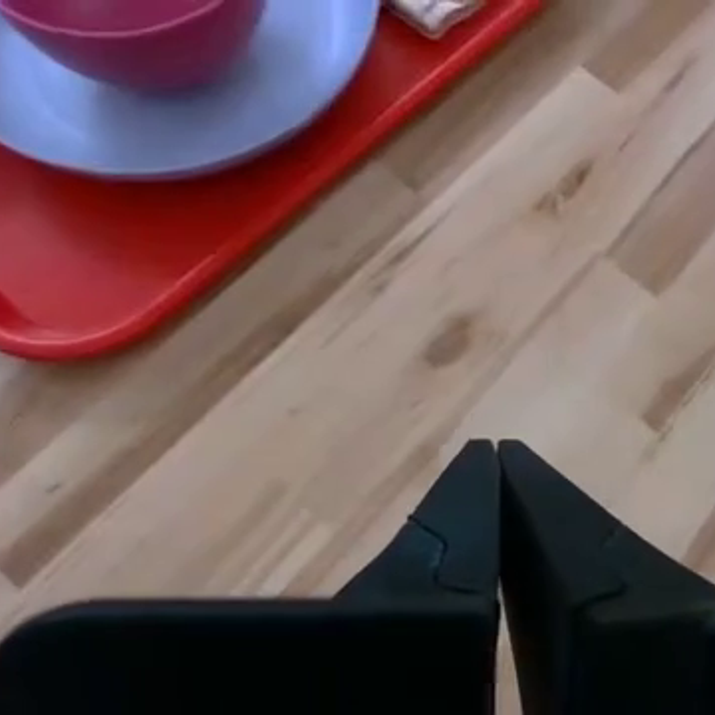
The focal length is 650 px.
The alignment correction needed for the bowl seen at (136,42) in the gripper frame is 6.0 inches to the left and 3.7 inches up.
